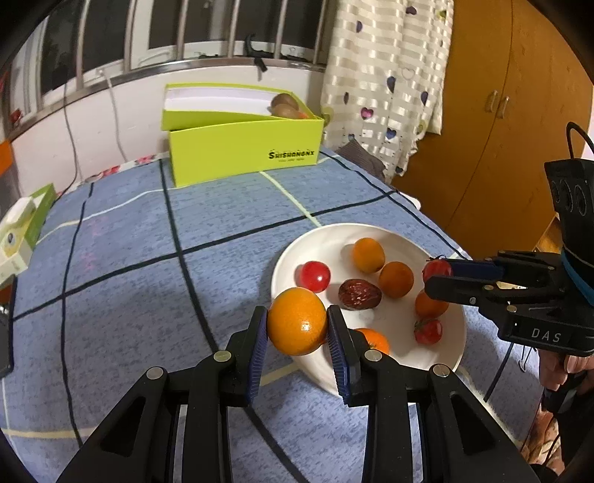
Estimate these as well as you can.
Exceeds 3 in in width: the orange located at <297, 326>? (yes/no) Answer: No
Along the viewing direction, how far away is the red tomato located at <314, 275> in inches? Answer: 7.8
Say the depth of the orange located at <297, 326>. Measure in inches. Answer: 4.0
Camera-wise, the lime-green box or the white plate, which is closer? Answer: white plate
